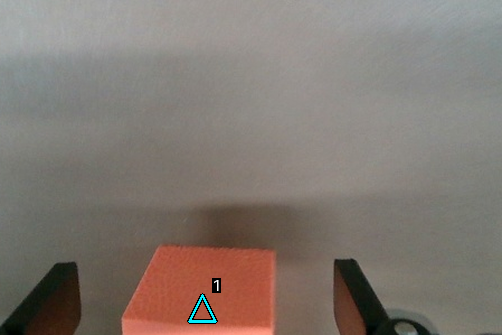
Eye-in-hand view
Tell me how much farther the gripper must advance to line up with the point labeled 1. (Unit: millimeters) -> 6 millimeters
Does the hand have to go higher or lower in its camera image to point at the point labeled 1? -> down
